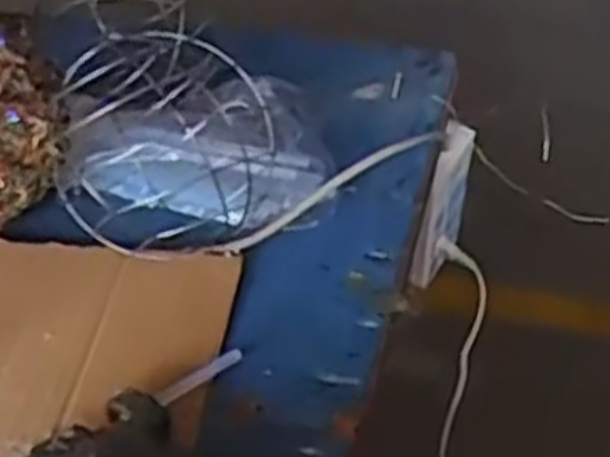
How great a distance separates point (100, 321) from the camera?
0.663 m

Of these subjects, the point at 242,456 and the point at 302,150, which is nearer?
the point at 242,456

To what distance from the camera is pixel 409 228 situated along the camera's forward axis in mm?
736

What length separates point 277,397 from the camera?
1.987 feet

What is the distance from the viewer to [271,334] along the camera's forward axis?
25.56 inches

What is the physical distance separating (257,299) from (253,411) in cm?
9.5

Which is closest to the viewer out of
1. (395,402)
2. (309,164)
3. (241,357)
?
(241,357)

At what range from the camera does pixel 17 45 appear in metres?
0.727

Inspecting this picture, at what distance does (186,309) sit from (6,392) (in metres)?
0.120

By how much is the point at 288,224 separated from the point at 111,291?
0.141 metres

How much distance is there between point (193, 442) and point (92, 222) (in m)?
0.203

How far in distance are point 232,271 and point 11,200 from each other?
162 millimetres

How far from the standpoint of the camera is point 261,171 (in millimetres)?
795

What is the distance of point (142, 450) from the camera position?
0.544 m

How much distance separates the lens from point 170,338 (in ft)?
2.118

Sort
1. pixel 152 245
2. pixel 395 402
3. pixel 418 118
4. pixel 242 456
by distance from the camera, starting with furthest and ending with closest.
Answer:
pixel 395 402 → pixel 418 118 → pixel 152 245 → pixel 242 456

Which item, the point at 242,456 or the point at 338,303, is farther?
the point at 338,303

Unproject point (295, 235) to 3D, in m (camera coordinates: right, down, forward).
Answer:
(-0.007, 0.005, 0.735)

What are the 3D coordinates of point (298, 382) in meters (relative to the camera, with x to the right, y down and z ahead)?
(-0.004, 0.094, 0.615)

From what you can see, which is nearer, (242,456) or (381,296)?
(242,456)

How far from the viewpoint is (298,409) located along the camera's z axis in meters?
0.594

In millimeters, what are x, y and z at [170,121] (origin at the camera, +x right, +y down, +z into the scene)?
(-104, -82, 807)
